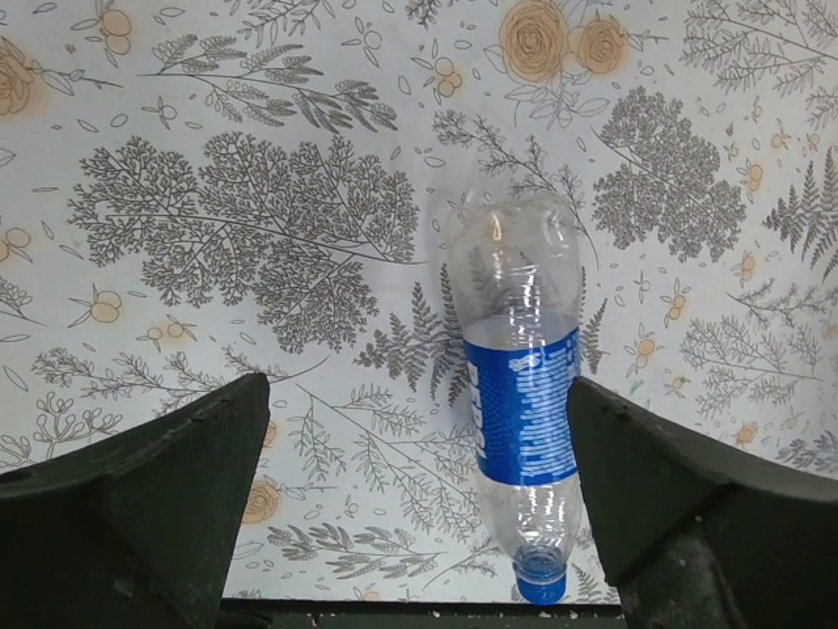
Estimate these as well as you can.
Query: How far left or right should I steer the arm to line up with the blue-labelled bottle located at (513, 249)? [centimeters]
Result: Right: 5.3 centimeters.
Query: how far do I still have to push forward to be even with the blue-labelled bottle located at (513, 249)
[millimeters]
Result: 133 millimeters.
